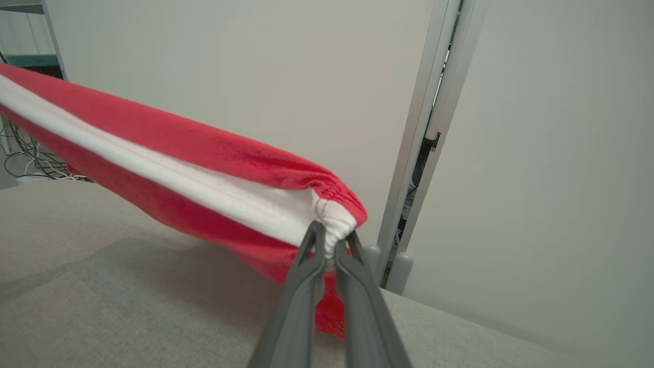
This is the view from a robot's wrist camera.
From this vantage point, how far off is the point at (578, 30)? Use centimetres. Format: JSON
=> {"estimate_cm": 29.5}
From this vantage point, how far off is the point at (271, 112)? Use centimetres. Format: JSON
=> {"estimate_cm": 51.3}
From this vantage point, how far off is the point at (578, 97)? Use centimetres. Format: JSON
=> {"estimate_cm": 32.7}
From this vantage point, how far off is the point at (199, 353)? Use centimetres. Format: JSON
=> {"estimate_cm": 20.7}
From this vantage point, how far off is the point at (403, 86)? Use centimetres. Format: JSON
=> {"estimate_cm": 40.4}
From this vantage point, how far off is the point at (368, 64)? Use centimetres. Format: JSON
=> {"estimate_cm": 40.9}
